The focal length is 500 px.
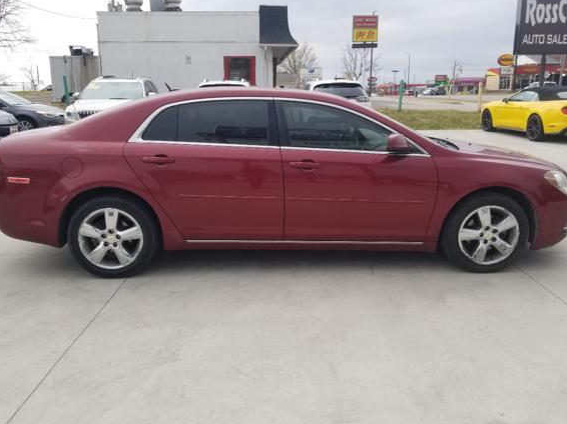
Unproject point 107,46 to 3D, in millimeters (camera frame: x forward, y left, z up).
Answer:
(23491, 8346, 7872)

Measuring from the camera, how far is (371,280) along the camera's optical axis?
13.6 feet

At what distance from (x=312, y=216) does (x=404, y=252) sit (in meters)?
1.27

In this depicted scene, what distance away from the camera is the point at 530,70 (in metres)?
77.1

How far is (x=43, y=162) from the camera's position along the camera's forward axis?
13.1 feet

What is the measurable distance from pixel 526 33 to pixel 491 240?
18.6 meters

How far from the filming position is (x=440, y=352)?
3042mm

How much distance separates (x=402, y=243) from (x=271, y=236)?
1.10 m

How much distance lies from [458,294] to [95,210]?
115 inches

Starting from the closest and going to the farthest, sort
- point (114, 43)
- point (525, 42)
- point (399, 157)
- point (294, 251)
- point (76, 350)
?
point (76, 350) → point (399, 157) → point (294, 251) → point (525, 42) → point (114, 43)

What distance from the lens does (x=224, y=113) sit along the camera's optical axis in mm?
4120

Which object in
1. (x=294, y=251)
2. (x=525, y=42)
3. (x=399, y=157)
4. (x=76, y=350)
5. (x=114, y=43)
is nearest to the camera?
(x=76, y=350)

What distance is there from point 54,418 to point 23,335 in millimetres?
994

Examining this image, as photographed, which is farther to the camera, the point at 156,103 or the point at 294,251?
the point at 294,251

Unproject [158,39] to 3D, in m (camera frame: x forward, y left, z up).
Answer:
(23.63, 5.95, 8.25)

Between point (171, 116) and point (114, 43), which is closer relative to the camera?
point (171, 116)

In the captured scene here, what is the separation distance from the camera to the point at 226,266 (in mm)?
4457

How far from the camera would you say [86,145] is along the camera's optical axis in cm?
400

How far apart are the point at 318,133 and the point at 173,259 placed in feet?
5.84

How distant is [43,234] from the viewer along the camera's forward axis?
4.08m

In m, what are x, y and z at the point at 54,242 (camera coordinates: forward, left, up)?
(4.12, 1.89, -0.25)

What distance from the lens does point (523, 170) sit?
13.7 feet

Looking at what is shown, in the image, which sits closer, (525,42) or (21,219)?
(21,219)
